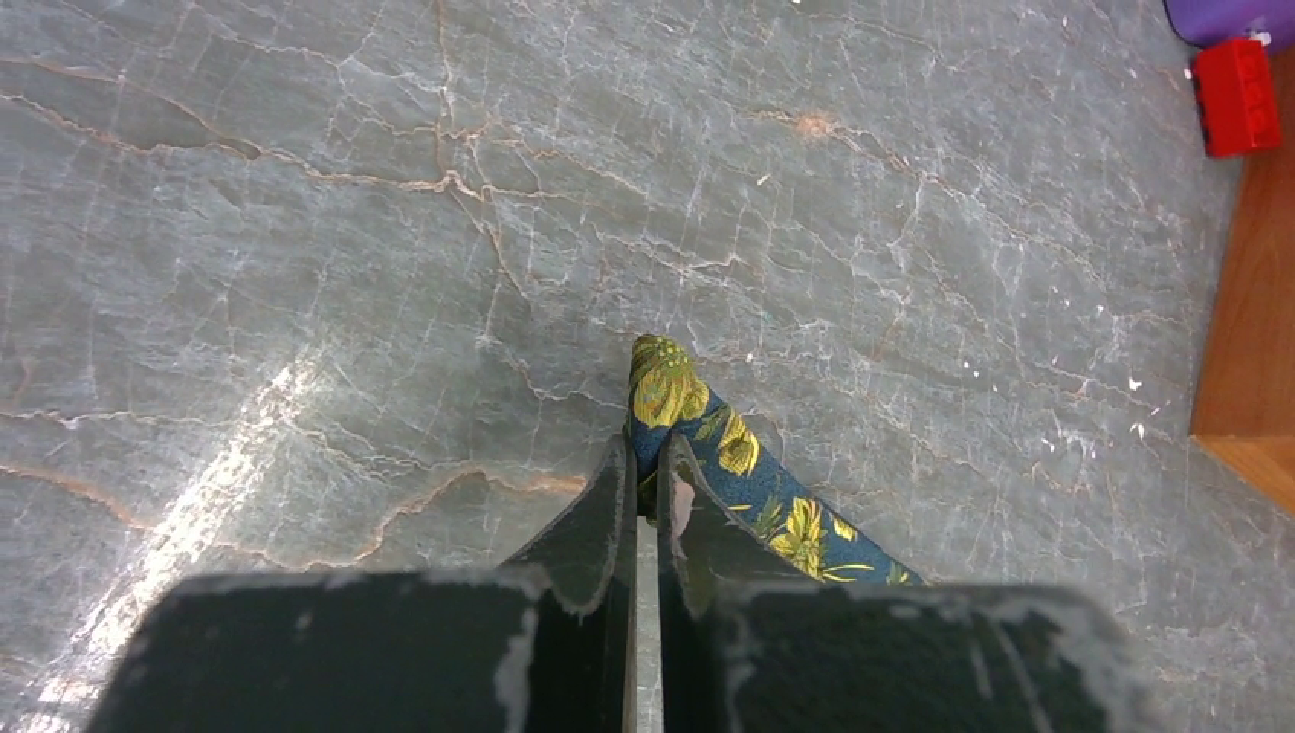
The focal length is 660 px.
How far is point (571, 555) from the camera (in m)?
0.082
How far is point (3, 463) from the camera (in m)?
0.164
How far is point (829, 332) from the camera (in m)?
0.271
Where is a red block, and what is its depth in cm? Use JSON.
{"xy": [1230, 67], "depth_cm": 37.9}
